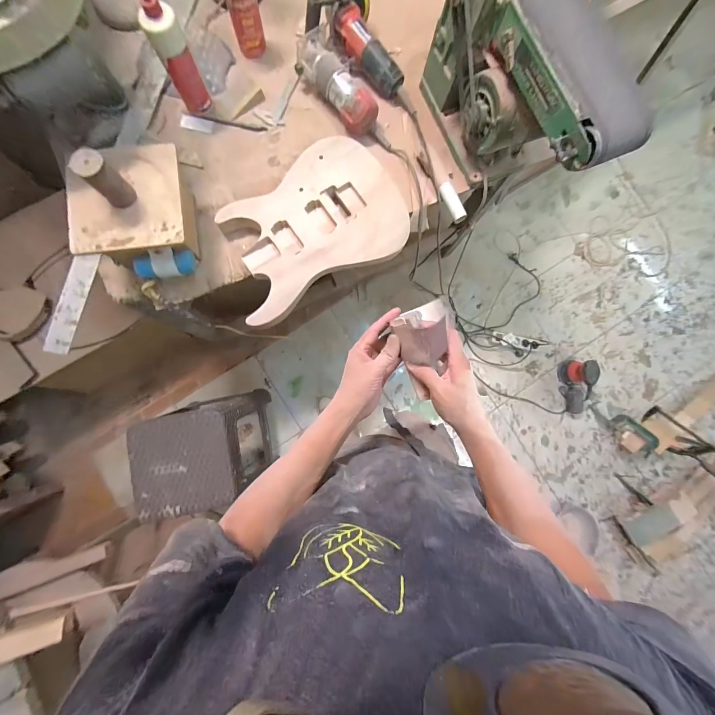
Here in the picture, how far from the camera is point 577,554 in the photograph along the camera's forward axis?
0.365m

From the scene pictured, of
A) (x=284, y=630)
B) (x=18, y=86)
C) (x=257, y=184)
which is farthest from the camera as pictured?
(x=257, y=184)

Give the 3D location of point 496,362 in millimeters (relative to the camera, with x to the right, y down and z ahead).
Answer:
(636, 19, 1438)

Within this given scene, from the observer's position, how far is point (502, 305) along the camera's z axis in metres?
1.443

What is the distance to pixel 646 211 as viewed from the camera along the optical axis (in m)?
1.486

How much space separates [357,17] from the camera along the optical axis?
68.3cm

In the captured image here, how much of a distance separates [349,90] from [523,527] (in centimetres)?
87.9

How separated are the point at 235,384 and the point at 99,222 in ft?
2.838

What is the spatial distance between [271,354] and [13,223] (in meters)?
0.962

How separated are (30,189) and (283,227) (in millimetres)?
1156

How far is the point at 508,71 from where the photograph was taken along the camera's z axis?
0.560 metres

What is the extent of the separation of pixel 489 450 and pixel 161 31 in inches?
35.48

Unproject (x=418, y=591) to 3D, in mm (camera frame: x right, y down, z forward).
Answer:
(40, 156, 211)

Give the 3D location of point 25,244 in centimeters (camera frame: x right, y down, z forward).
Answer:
(-114.7, -39.0, 106.2)

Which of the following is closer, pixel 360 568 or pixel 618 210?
pixel 360 568

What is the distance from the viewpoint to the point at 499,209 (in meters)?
1.433

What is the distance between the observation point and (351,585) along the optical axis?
0.208 metres

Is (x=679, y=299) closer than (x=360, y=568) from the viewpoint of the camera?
No

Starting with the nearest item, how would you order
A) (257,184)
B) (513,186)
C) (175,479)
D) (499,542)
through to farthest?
(499,542)
(257,184)
(175,479)
(513,186)

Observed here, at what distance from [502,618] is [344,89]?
2.965 feet

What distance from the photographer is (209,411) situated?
0.917m

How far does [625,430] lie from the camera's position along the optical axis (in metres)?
1.355
